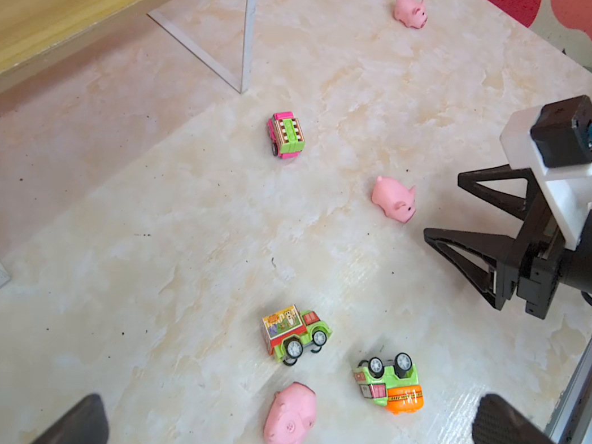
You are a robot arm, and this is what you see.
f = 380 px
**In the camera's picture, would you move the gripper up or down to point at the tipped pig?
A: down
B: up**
A

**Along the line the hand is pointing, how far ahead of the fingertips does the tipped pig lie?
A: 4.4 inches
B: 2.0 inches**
A

